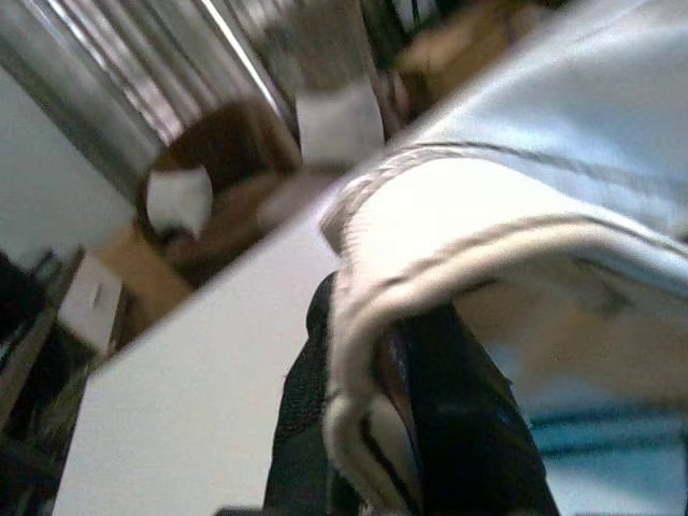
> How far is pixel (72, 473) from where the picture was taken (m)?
Roughly 0.441 meters from the viewpoint.
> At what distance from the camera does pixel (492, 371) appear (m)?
I'd estimate 0.071 meters.
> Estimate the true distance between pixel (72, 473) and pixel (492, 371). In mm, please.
Straight line: 516 millimeters.
